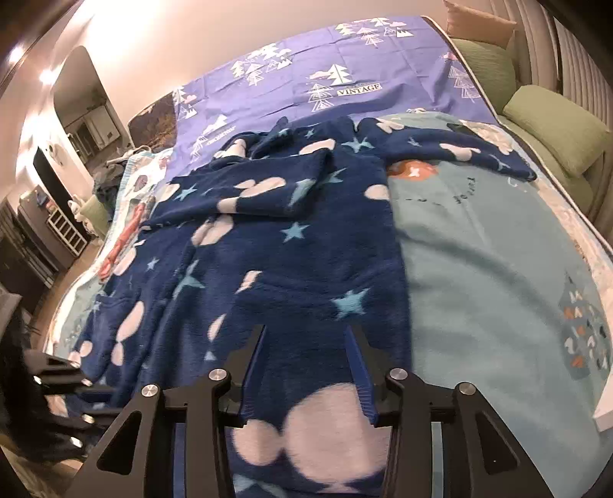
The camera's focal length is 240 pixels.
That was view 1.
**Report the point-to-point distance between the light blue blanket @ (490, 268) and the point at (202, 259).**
27.2 centimeters

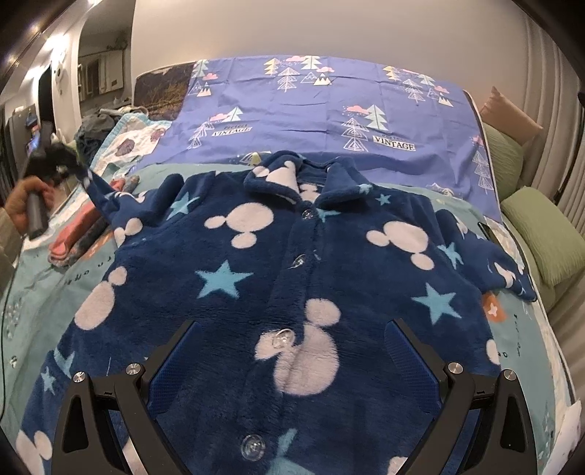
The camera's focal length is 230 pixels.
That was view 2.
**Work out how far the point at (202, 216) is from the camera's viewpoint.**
26.8 centimeters

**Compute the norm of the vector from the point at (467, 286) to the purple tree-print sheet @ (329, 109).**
78.8 centimeters

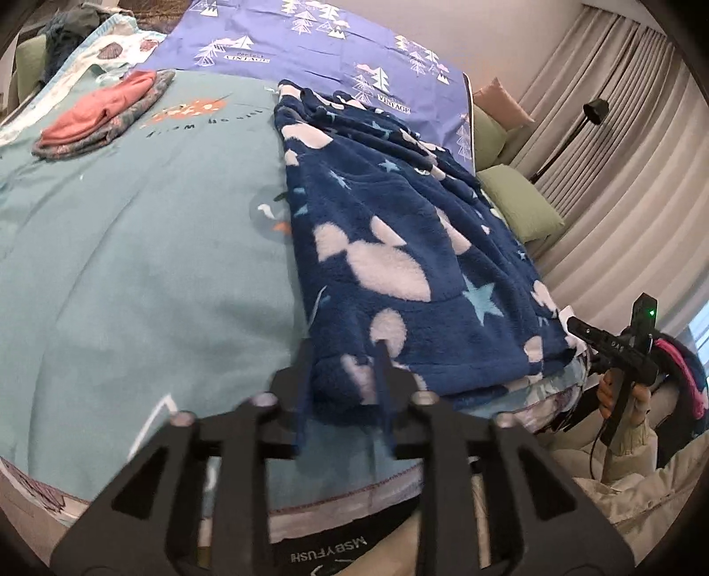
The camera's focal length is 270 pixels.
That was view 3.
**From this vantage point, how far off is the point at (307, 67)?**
74.4 centimeters

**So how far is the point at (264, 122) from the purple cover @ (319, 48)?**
88.9 centimeters

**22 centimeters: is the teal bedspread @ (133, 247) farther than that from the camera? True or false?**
false

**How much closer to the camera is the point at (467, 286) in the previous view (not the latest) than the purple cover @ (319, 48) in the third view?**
59.8 centimeters

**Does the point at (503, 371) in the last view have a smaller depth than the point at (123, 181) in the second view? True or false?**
true

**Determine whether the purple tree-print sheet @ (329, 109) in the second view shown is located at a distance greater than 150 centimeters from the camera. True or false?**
false

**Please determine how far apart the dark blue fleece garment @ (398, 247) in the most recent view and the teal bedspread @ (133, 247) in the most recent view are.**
16.7 centimeters

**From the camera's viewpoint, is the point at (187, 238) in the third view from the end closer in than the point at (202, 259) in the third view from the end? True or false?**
false

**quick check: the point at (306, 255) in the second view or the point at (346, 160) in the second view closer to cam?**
the point at (306, 255) in the second view

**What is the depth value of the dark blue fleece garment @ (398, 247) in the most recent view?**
17.3 centimeters

